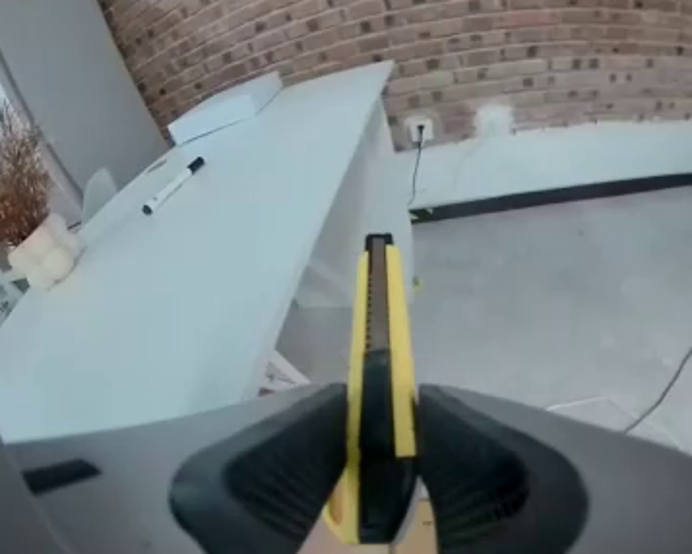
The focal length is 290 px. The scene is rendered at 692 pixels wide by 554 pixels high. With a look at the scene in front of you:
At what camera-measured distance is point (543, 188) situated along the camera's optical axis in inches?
43.47

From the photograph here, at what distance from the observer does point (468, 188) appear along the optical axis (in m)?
1.183

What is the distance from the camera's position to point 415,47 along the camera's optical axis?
0.818 meters

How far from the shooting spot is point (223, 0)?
769 millimetres

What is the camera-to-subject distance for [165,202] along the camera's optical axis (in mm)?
418

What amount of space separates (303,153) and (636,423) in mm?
1025

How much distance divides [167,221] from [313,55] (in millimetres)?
911

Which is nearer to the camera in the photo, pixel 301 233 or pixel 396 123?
pixel 301 233

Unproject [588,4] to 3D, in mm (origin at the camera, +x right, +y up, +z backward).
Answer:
(809, 924, -540)

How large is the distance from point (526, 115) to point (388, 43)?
606 millimetres

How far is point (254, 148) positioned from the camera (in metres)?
0.456

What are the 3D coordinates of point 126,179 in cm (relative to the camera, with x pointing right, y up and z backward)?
(-86.4, 35.3, -98.8)

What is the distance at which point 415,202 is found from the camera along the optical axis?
1.273 meters

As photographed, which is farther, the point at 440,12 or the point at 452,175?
the point at 452,175

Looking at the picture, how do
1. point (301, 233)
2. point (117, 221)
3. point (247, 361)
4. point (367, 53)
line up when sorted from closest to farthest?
point (247, 361), point (301, 233), point (117, 221), point (367, 53)

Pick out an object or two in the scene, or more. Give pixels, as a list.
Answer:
- yellow-and-black utility knife [380,378]

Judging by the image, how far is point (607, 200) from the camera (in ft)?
3.412

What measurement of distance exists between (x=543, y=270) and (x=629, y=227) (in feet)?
1.648
